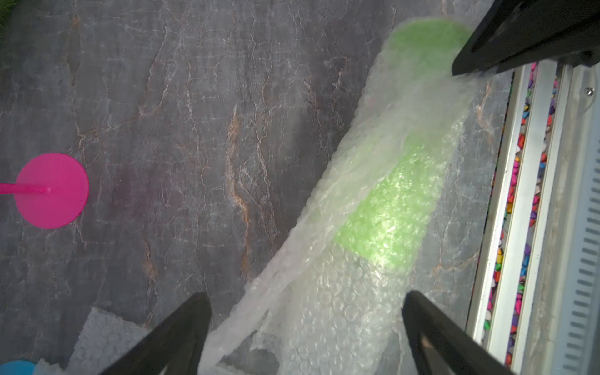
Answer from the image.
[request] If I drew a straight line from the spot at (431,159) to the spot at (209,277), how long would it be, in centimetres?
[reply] ~22.8 centimetres
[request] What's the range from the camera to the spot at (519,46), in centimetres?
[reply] ~9.2 centimetres
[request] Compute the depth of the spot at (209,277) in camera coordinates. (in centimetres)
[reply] ~22.1 centimetres
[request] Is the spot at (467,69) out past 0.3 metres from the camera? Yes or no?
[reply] no
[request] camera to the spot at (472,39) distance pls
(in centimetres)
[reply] ~12.0 centimetres
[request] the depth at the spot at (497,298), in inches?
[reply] ~9.0 inches
